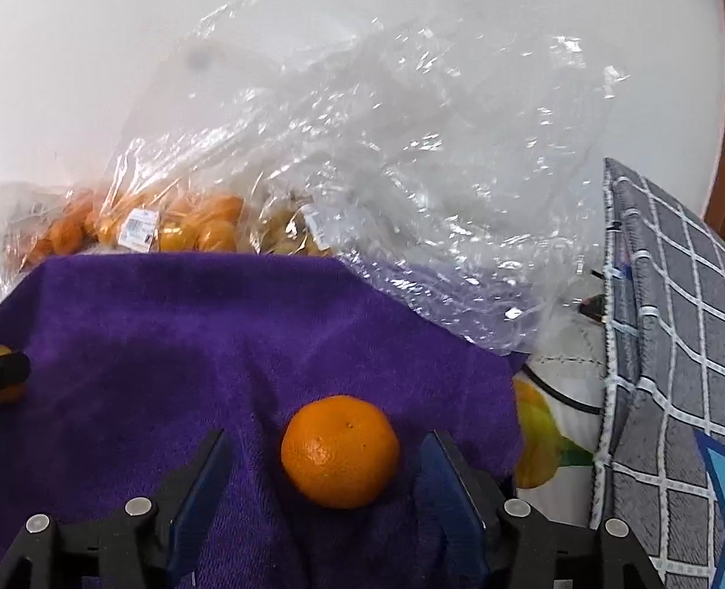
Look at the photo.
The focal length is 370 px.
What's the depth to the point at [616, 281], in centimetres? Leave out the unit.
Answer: 19.5
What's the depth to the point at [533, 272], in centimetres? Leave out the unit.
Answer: 17.7
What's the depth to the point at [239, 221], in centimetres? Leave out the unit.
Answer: 28.0
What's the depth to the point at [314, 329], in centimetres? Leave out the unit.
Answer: 20.0
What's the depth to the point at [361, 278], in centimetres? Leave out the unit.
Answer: 19.6
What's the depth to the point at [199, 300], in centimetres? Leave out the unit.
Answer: 21.5
